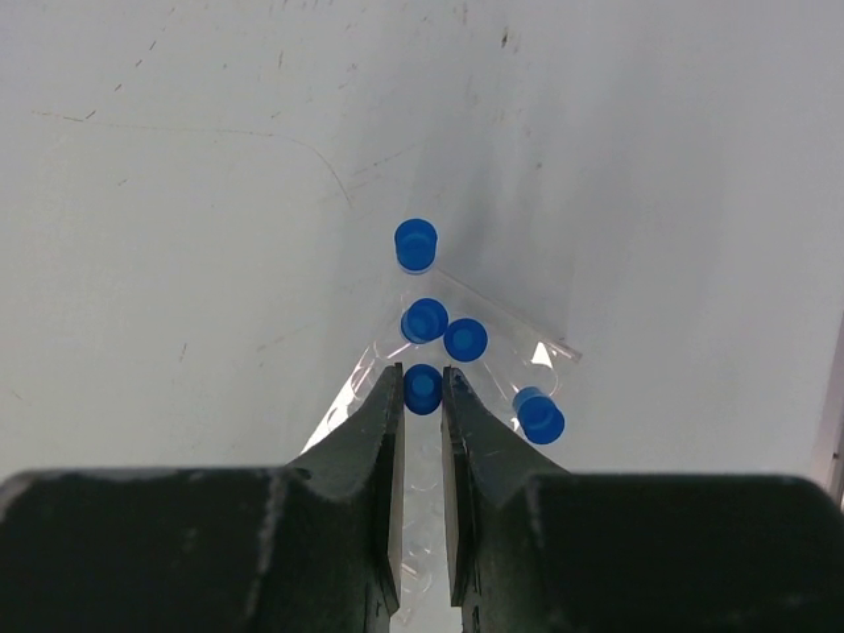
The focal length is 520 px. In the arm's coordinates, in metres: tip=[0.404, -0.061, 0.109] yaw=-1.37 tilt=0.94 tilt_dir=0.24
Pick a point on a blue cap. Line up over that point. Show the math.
Blue cap: pixel (414, 263)
Where the gripper would land: (423, 378)
Offset right in the image ≈ -0.004 m
Offset up in the image ≈ 0.036 m
Image right, in the arm's axes = (cos(yaw), sin(yaw)) = (cos(-1.37), sin(-1.37)) = (0.199, -0.980)
Image up, in the arm's axes = (-sin(yaw), cos(yaw)) = (0.980, 0.199)
Move = offset right × image right + offset up × image up = -0.004 × (0.199, -0.980) + 0.036 × (0.980, 0.199) = (0.034, 0.011) m
Goal = tip + move = (0.404, -0.061) + (0.034, 0.011) = (0.438, -0.050) m
Length of the move = √(0.034² + 0.011²) = 0.036 m
Already lined up (within 0.02 m)? 0.036 ≥ 0.02, so no
